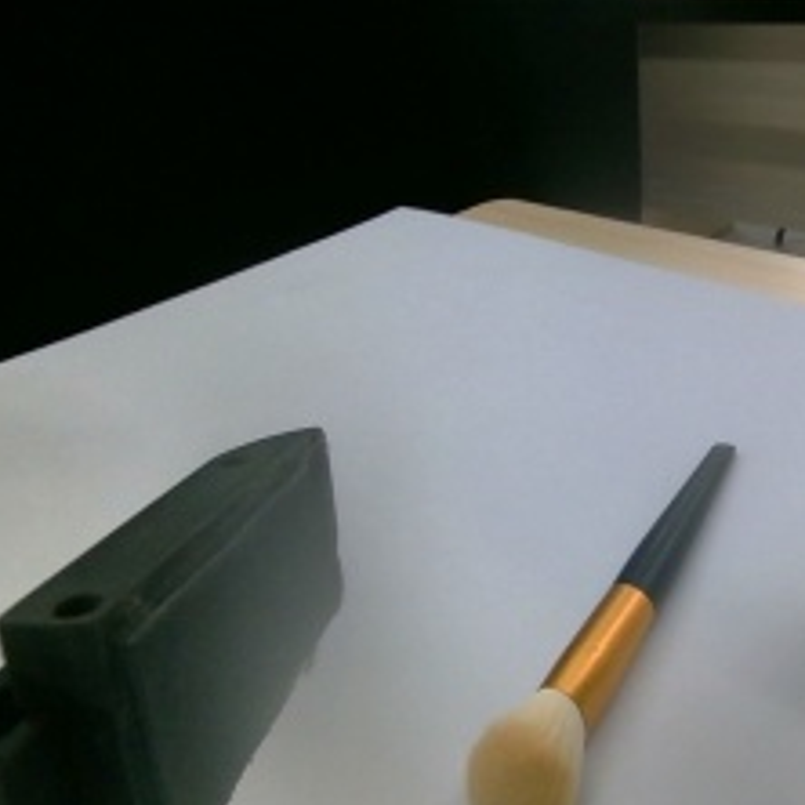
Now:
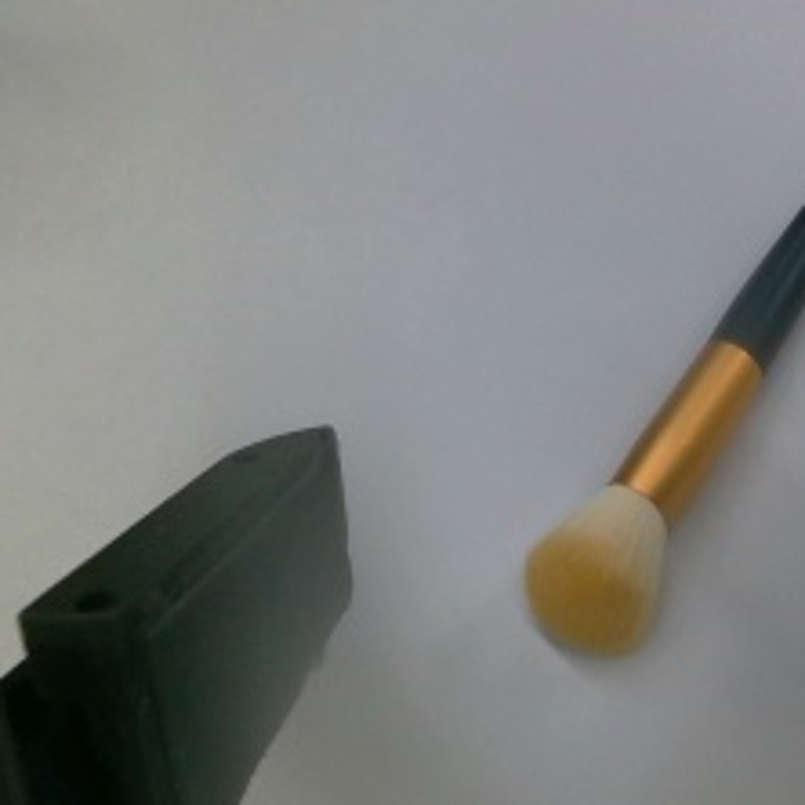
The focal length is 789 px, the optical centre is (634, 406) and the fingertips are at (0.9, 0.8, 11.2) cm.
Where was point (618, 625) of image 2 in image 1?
[548, 802]
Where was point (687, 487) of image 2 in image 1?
[600, 694]
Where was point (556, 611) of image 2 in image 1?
[495, 790]
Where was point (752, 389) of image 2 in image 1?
[648, 619]
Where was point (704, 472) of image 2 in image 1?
[614, 683]
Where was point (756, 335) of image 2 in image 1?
[648, 579]
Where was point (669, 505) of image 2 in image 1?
[586, 708]
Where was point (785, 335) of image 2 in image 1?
[670, 580]
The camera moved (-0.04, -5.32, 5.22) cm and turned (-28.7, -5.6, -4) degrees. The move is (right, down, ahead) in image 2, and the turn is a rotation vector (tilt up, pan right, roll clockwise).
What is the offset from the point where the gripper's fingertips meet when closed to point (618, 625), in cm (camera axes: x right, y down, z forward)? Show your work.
Match in image 1: (548, 802)
Lens distortion: small
Corrected for the turn = (548, 802) rotated by (28.7, 5.6, 4) degrees = (621, 373)
Disparity in y = 373 - 625 = -252 px
Pixels from centre = 373 - 406 = -33 px
Depth = (focal length * move down - pixels from centre * move ahead) / disparity = (789 * (-5.32) - (-33) * 5.22) / (-252) = (-4197.48 - (-172.26)) / (-252) = -4025.22 / (-252) = 16.0 cm
Right of the camera = (x - centre x) * depth / focal length = (618 - 634) * 16.0 / 789 = -0.3 cm
Down from the camera = (y - centre y) * depth / focal length = (625 - 406) * 16.0 / 789 = 4.4 cm
From the fingertips = (right, down, depth) - fingertips = (-0.3, 4.4, 16.0) - (0.9, 0.8, 11.2) = (-1.2, 3.6, 4.8) cm
Between the fingers? no
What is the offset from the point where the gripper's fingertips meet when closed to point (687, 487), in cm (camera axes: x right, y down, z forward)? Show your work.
Match in image 1: (600, 694)
Lens distortion: small
Corrected for the turn = (600, 694) rotated by (28.7, 5.6, 4) degrees = (673, 286)
Disparity in y = 286 - 487 = -201 px
Pixels from centre = 286 - 406 = -120 px
Depth = (focal length * move down - pixels from centre * move ahead) / disparity = (789 * (-5.32) - (-120) * 5.22) / (-201) = (-4197.48 - (-626.4)) / (-201) = -3571.08 / (-201) = 17.8 cm
Right of the camera = (x - centre x) * depth / focal length = (687 - 634) * 17.8 / 789 = 1.2 cm
Down from the camera = (y - centre y) * depth / focal length = (487 - 406) * 17.8 / 789 = 1.8 cm
From the fingertips = (right, down, depth) - fingertips = (1.2, 1.8, 17.8) - (0.9, 0.8, 11.2) = (0.3, 1.0, 6.6) cm
Between the fingers? no
